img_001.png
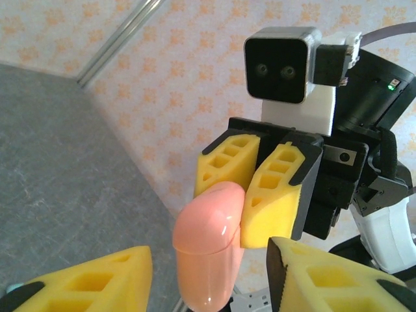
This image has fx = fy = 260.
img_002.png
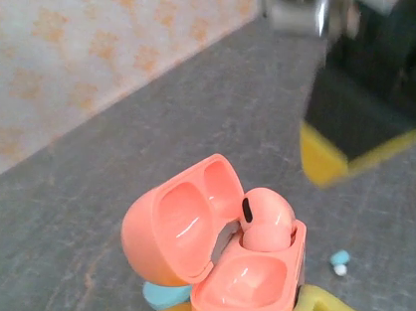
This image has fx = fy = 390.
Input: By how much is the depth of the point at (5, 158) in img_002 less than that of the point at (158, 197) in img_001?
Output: 15.8 centimeters
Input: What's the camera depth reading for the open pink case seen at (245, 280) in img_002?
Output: 8.8 centimeters
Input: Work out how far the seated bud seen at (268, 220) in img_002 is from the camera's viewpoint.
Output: 10.3 centimeters
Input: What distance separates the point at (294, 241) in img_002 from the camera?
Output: 10.3 centimeters
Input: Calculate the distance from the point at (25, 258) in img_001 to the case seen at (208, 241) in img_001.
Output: 43.5 centimeters
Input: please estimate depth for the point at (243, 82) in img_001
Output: 73.5 centimeters
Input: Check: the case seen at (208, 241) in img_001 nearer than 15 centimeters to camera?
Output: yes
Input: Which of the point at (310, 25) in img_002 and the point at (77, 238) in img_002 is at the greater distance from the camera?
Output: the point at (77, 238) in img_002
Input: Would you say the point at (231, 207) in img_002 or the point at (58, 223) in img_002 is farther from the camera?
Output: the point at (58, 223) in img_002
